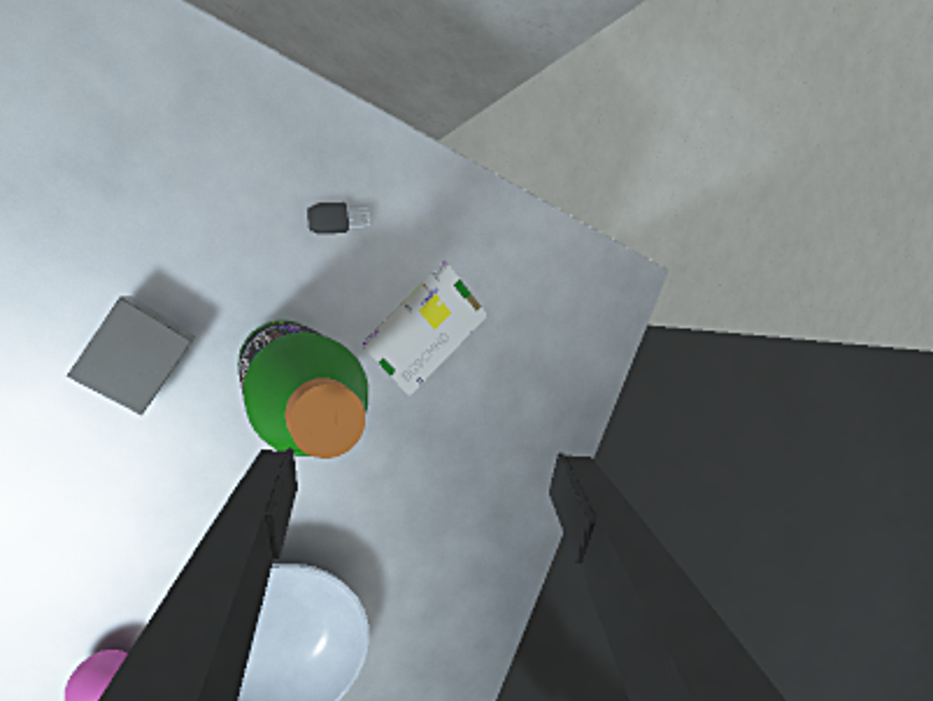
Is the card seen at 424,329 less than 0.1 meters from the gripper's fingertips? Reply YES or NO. NO
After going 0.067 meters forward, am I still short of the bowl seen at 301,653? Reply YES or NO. YES
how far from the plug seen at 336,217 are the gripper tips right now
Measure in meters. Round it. From the end effector fingertips to the plug seen at 336,217 it is 0.21 meters.
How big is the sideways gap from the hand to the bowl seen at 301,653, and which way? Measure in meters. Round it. Compared with the fingertips, the bowl seen at 301,653 sits off to the side by 0.08 meters to the left.
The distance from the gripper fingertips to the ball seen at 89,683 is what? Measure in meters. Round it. The ball seen at 89,683 lies roughly 0.29 meters from the fingertips.
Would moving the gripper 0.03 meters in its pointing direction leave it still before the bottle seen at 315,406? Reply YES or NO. YES
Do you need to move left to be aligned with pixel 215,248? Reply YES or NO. YES
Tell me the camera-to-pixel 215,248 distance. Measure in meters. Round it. Looking through the camera, pixel 215,248 is about 0.30 meters away.
